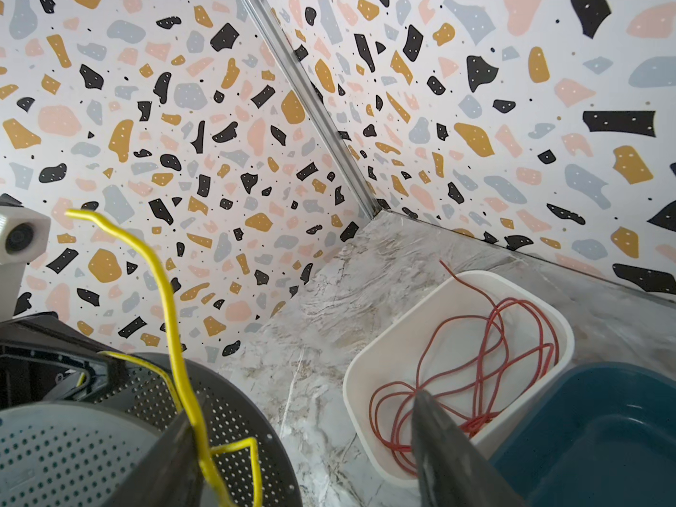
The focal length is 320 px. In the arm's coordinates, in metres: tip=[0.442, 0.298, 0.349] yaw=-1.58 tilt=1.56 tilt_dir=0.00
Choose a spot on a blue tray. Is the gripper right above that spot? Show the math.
Blue tray: pixel (622, 443)
Where the gripper would land: below the image
Gap right in the image: about 0.140 m
Gap up in the image: about 0.107 m
Image right, in the arm's axes = (cos(yaw), sin(yaw)) = (cos(-1.58), sin(-1.58)) = (-0.009, -1.000)
Image up, in the arm's axes = (-sin(yaw), cos(yaw)) = (1.000, -0.009)
Move = gap right * image right + gap up * image up = 0.140 * (-0.009, -1.000) + 0.107 * (1.000, -0.009) = (0.106, -0.141) m
New position = tip + move = (0.442, 0.298) + (0.106, -0.141) = (0.548, 0.157) m
Distance to move = sqrt(0.106^2 + (-0.141)^2) = 0.176 m
Lined up (within 0.02 m)? 0.176 >= 0.02, so no
